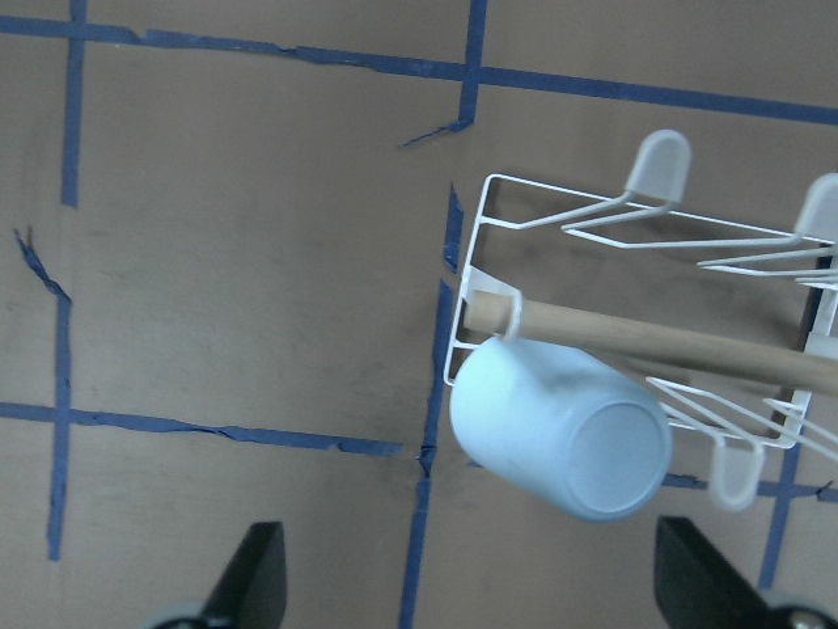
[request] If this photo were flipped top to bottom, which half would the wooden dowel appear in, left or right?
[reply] right
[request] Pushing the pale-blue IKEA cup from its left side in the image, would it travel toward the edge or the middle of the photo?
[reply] the edge
